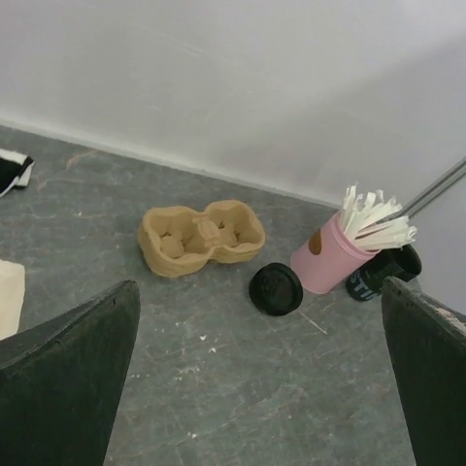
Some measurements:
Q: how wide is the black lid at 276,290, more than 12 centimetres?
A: No.
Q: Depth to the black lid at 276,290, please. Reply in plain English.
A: The depth is 74.9 centimetres.
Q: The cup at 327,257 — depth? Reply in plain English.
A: Its depth is about 77.0 centimetres.
